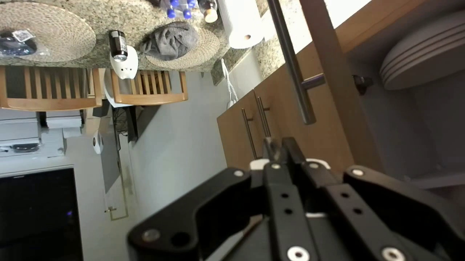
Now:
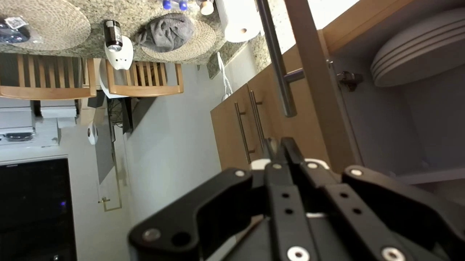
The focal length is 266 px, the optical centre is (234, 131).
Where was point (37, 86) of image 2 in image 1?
[43, 97]
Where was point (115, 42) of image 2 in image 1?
[121, 52]
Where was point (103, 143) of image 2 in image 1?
[109, 152]
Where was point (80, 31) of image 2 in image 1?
[85, 42]
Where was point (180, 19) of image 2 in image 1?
[184, 27]
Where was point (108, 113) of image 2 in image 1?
[113, 122]
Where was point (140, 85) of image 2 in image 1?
[145, 93]
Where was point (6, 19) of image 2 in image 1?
[14, 33]
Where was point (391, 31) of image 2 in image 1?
[400, 33]
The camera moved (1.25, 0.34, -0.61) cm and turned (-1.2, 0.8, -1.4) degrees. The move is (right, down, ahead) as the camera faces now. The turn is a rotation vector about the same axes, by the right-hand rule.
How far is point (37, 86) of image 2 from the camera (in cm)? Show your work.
Match in image 1: (43, 97)
Lens distortion: small
Without the rotation = (43, 97) rotated by (1.2, -0.8, 1.4) degrees = (38, 86)
Disparity in x = 38 - 37 = 1 px, too small to triangulate
Depth ~ 148.1 cm
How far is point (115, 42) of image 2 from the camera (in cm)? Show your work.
Match in image 1: (121, 52)
Lens distortion: small
Without the rotation = (121, 52) rotated by (1.2, -0.8, 1.4) degrees = (118, 43)
Disparity in x = 118 - 115 = 3 px, too small to triangulate
Depth ~ 110.1 cm
